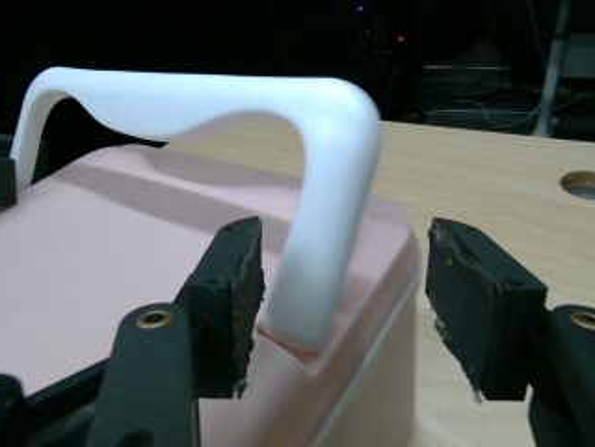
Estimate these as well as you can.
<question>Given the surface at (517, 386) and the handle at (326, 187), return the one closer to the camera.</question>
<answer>The surface at (517, 386).</answer>
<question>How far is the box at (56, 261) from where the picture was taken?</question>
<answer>Around 0.171 m.</answer>
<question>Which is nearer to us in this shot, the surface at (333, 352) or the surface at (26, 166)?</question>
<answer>The surface at (333, 352).</answer>
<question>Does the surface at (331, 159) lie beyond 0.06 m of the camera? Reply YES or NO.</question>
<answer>YES.</answer>
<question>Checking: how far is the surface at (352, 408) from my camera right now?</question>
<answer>Around 0.149 m.</answer>
